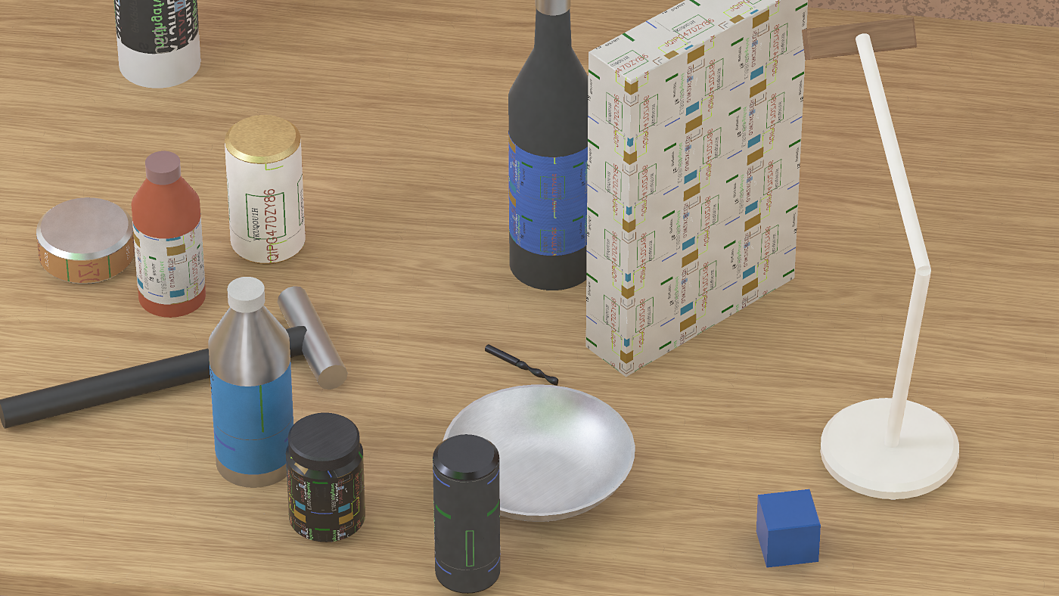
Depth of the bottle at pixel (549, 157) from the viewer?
3.81 metres
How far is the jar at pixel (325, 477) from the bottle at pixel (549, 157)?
0.38 metres
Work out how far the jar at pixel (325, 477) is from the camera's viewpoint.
3.61 metres
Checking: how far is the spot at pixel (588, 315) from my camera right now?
3.82 metres
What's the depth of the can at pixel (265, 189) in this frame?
3.87 metres
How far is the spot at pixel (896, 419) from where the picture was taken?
3.69 metres
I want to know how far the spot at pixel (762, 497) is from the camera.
3.64 metres
